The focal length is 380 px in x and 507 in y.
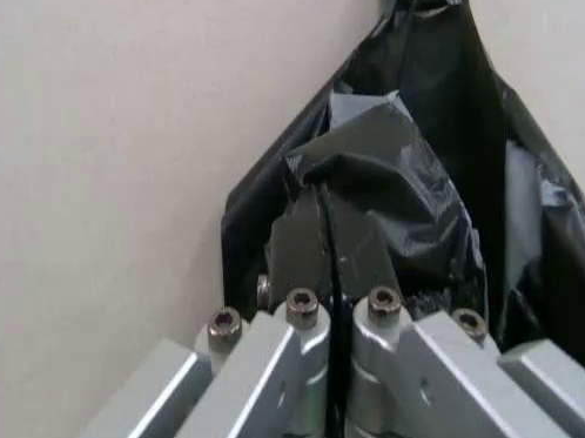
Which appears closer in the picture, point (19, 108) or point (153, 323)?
point (19, 108)

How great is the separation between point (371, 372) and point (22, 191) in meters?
0.221

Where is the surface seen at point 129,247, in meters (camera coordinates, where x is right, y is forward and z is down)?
(-0.107, 0.248, 0.014)

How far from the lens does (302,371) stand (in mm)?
88

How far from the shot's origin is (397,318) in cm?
9.1

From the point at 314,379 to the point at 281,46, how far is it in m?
0.199

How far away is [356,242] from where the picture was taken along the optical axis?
0.113 metres

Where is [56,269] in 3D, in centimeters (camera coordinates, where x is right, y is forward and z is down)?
(-14.8, 23.5, 2.4)

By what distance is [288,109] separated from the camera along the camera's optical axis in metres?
0.266

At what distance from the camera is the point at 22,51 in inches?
7.87

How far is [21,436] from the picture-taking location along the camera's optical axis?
0.835 ft

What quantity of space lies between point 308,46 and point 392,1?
2.49 inches

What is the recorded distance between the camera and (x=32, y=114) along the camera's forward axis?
0.685ft

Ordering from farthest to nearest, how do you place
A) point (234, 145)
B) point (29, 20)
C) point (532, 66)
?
point (532, 66)
point (234, 145)
point (29, 20)

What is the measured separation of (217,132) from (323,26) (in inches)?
3.64

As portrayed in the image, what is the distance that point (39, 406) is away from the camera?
0.832 ft

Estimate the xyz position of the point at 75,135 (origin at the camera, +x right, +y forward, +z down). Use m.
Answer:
(-0.128, 0.220, -0.037)

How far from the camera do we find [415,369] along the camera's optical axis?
3.17 inches

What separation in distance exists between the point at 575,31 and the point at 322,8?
0.269 meters

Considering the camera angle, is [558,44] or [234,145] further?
[558,44]

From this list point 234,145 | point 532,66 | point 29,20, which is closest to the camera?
point 29,20

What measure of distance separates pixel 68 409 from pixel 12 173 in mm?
129

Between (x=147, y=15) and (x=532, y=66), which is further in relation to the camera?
(x=532, y=66)
